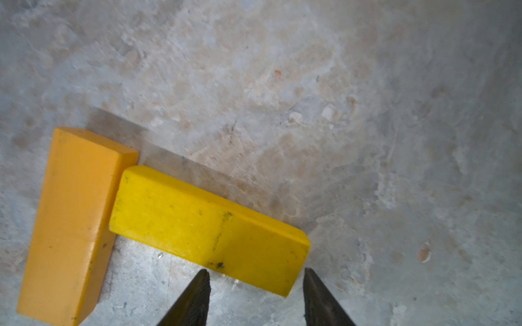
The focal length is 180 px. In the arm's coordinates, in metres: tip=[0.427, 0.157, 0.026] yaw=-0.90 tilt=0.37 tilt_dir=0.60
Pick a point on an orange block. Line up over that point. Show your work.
Orange block: at (70, 226)
Where the gripper would land: (253, 264)
Gap right in the image ≈ -0.088 m
Gap up in the image ≈ 0.028 m
Image right, in the arm's axes = (cos(yaw), sin(yaw)) = (cos(-0.90), sin(-0.90)) = (0.622, -0.783)
Image up, in the arm's axes = (-sin(yaw), cos(yaw)) = (0.783, 0.622)
Move = gap right × image right + gap up × image up = -0.088 × (0.622, -0.783) + 0.028 × (0.783, 0.622) = (-0.033, 0.086) m
New position = tip + move = (0.427, 0.157) + (-0.033, 0.086) = (0.394, 0.243) m
Distance to move = √((-0.033)² + 0.086²) = 0.092 m
Already lined up (within 0.02 m)? 0.092 ≥ 0.02, so no
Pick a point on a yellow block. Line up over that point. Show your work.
Yellow block: at (206, 226)
Where the gripper would land: (253, 264)
Gap right in the image ≈ -0.022 m
Gap up in the image ≈ 0.030 m
Image right, in the arm's axes = (cos(yaw), sin(yaw)) = (cos(-0.90), sin(-0.90)) = (0.622, -0.783)
Image up, in the arm's axes = (-sin(yaw), cos(yaw)) = (0.783, 0.622)
Move = gap right × image right + gap up × image up = -0.022 × (0.622, -0.783) + 0.030 × (0.783, 0.622) = (0.010, 0.036) m
New position = tip + move = (0.427, 0.157) + (0.010, 0.036) = (0.437, 0.193) m
Distance to move = √(0.010² + 0.036²) = 0.037 m
Already lined up (within 0.02 m)? 0.037 ≥ 0.02, so no
